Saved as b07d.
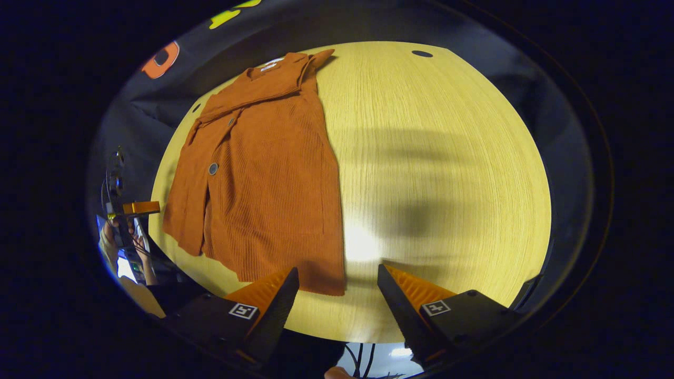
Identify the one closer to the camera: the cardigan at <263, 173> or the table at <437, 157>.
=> the table
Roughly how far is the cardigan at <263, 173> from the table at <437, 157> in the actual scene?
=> 23 cm
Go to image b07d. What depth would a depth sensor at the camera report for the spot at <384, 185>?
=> 18 cm
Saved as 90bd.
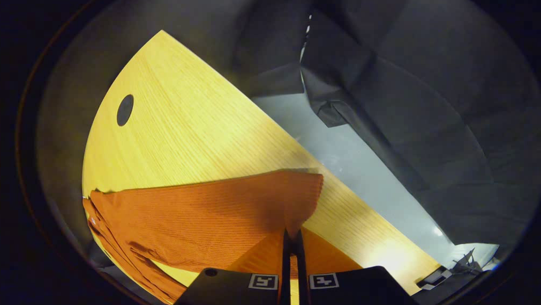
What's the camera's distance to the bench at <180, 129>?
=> 17 cm
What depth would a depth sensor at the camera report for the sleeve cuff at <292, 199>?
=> 14 cm
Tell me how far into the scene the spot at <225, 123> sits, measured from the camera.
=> 15 cm
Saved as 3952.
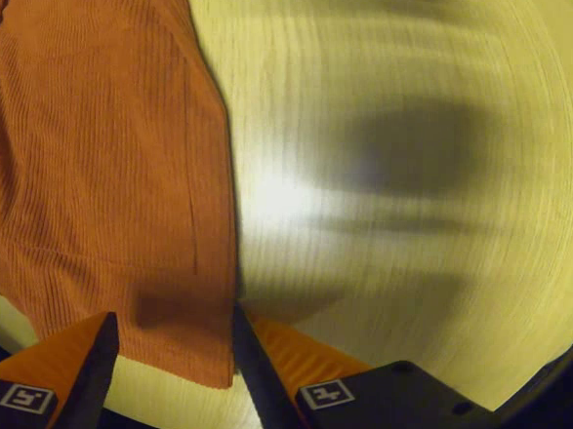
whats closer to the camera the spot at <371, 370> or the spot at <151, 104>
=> the spot at <371, 370>
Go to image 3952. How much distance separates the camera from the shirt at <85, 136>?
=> 15 cm
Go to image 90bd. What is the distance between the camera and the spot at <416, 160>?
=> 46 cm
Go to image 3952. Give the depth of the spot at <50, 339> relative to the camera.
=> 9 cm
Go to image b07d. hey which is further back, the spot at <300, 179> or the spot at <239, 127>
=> the spot at <239, 127>
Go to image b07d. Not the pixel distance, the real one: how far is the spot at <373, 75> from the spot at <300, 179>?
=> 26 cm
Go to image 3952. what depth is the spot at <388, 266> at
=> 14 cm
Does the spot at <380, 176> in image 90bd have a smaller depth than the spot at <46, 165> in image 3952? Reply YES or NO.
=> NO
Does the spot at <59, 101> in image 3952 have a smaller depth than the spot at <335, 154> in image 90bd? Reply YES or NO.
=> YES
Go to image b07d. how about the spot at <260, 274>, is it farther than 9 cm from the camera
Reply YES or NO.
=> YES
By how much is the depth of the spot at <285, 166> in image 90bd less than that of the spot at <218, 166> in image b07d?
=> 9 cm
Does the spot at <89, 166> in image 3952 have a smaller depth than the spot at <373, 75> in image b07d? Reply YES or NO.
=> YES
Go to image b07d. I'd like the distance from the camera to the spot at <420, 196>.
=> 17 cm
